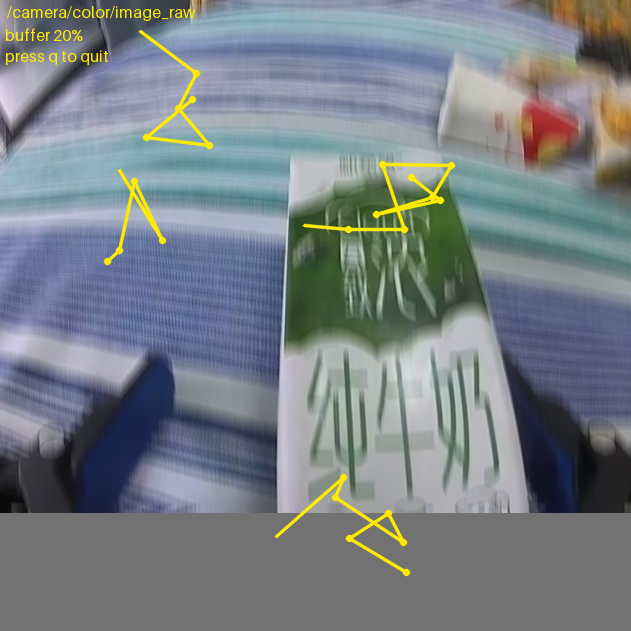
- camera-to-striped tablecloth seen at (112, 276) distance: 13.7cm
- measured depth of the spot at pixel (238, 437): 10.2cm
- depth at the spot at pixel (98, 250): 14.5cm
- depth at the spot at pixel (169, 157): 17.7cm
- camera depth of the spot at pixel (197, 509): 8.8cm
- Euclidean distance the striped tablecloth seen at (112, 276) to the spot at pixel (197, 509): 9.3cm
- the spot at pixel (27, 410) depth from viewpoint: 10.3cm
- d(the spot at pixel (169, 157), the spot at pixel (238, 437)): 13.7cm
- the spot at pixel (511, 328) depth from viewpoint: 12.0cm
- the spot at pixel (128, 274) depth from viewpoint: 13.7cm
